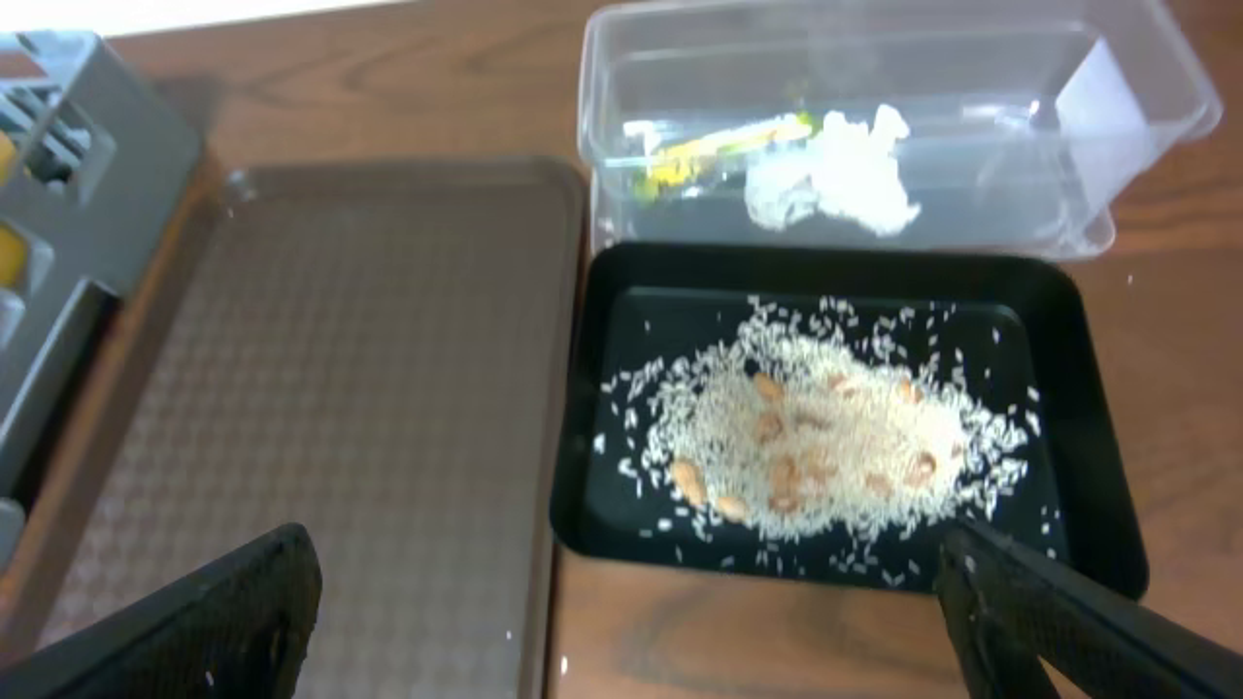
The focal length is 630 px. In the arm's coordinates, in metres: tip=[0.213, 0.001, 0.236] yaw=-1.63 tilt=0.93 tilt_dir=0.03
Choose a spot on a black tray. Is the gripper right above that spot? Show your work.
Black tray: pixel (667, 303)
Going straight down, the gripper lands at: (673, 655)
Offset right in the image ≈ 0.002 m
Offset up in the image ≈ 0.202 m
Image right, in the arm's axes = (cos(yaw), sin(yaw)) = (cos(-1.63), sin(-1.63)) = (-0.059, -0.998)
Image up, in the arm's axes = (-sin(yaw), cos(yaw)) = (0.998, -0.059)
Move = offset right · image right + offset up · image up = 0.002 · (-0.059, -0.998) + 0.202 · (0.998, -0.059) = (0.201, -0.014) m
Goal = tip + move = (0.213, 0.001) + (0.201, -0.014) = (0.414, -0.013) m
Distance to move = √(0.201² + (-0.014)²) = 0.201 m
Lined up (within 0.02 m)? 0.201 ≥ 0.02, so no
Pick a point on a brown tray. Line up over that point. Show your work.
Brown tray: pixel (346, 410)
Going straight down, the gripper lands at: (673, 655)
Offset right in the image ≈ -0.198 m
Offset up in the image ≈ 0.136 m
Image right, in the arm's axes = (cos(yaw), sin(yaw)) = (cos(-1.63), sin(-1.63)) = (-0.059, -0.998)
Image up, in the arm's axes = (-sin(yaw), cos(yaw)) = (0.998, -0.059)
Move = offset right · image right + offset up · image up = -0.198 · (-0.059, -0.998) + 0.136 · (0.998, -0.059) = (0.147, 0.190) m
Goal = tip + move = (0.213, 0.001) + (0.147, 0.190) = (0.360, 0.191) m
Distance to move = √(0.147² + 0.190²) = 0.240 m
Lined up already (within 0.02 m)? 0.240 ≥ 0.02, so no
